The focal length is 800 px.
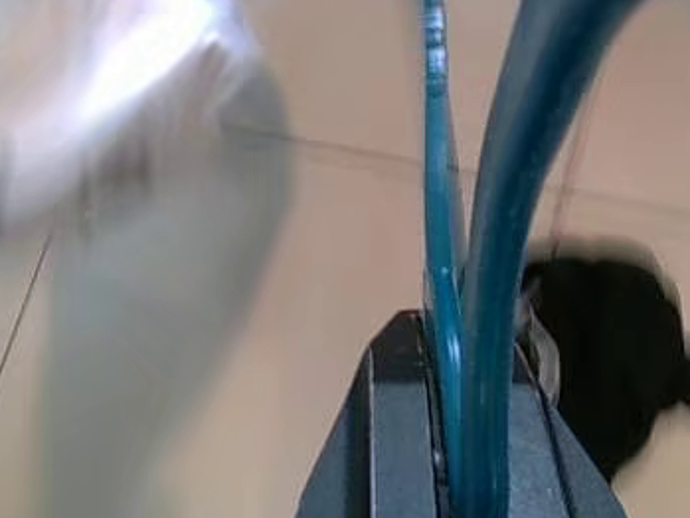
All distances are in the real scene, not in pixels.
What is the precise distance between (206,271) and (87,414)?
20.4cm

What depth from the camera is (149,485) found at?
85.7 centimetres

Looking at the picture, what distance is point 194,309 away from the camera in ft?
2.916

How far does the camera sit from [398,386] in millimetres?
83

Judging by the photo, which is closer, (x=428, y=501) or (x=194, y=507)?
(x=428, y=501)

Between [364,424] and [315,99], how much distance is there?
845 millimetres

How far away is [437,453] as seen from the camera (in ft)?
0.251

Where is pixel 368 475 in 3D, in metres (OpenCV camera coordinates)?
(0.002, 0.020, 0.074)

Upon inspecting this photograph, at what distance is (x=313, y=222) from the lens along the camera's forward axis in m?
0.869

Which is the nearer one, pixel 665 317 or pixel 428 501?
pixel 428 501

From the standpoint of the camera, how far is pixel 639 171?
75.1 cm

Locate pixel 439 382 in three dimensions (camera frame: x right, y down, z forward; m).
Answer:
(0.010, 0.013, 0.083)

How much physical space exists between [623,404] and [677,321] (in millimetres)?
90

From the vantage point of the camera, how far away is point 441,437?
0.078 metres

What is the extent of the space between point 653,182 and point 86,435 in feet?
2.141

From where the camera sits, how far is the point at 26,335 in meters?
0.949

